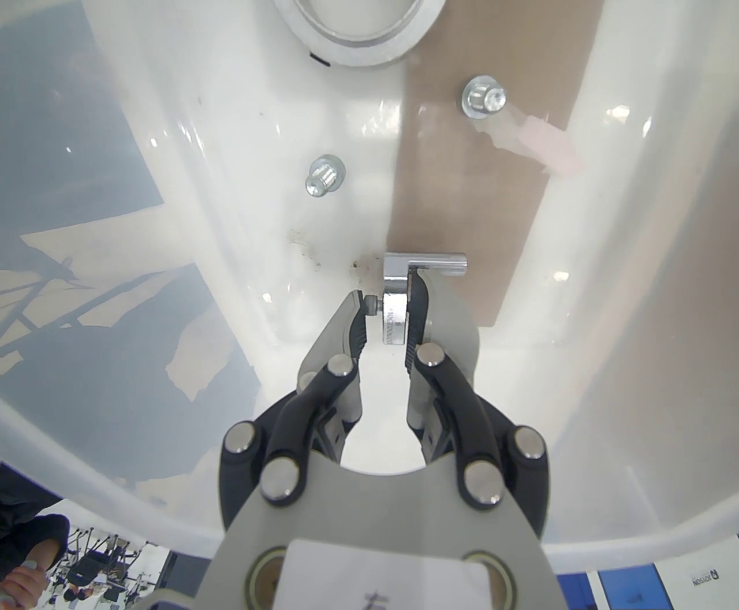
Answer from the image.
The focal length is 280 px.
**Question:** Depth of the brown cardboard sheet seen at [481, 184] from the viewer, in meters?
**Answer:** Approximately 0.111 meters.

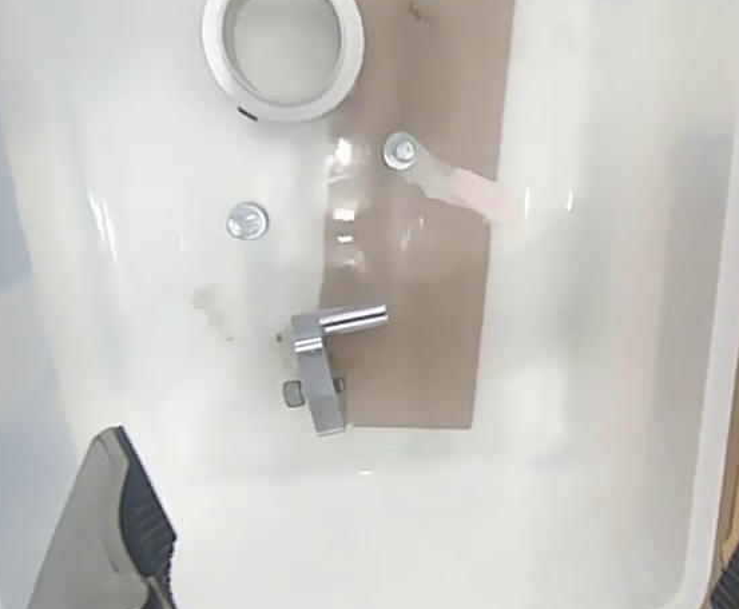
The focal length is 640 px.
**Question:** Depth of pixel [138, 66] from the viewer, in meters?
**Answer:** Approximately 0.225 meters.

